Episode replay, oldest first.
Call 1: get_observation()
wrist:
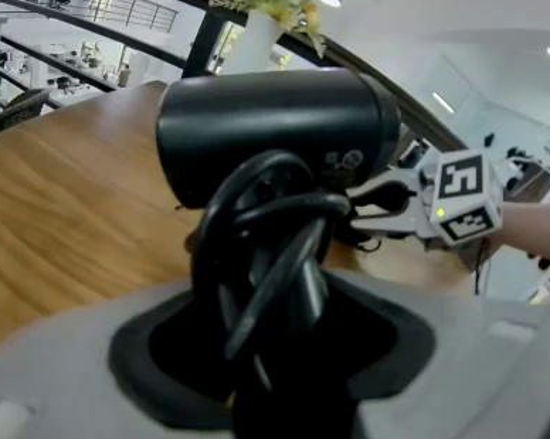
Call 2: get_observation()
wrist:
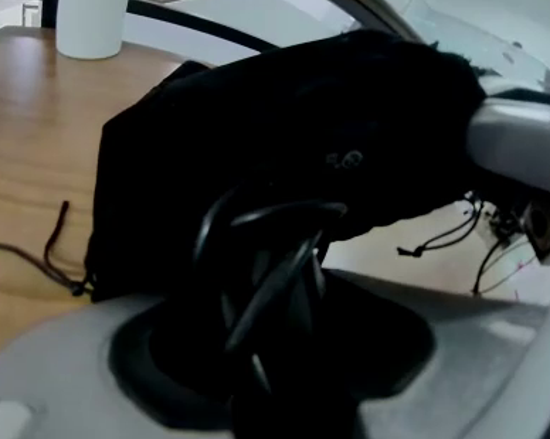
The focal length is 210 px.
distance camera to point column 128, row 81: 18.3 centimetres
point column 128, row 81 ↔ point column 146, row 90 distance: 2.7 centimetres
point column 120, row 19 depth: 15.6 centimetres
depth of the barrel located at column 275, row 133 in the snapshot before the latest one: 9.3 centimetres
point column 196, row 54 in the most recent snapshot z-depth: 33.2 centimetres
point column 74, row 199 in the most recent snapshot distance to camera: 10.5 centimetres
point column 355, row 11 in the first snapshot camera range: 240.7 centimetres
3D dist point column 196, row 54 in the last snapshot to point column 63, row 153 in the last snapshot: 36.5 centimetres
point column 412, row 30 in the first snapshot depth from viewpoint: 207.7 centimetres
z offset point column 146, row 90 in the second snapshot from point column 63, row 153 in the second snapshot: 8.0 centimetres
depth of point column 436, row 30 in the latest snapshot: 251.7 centimetres
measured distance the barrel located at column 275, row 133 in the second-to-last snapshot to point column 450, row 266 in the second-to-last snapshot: 60.6 centimetres
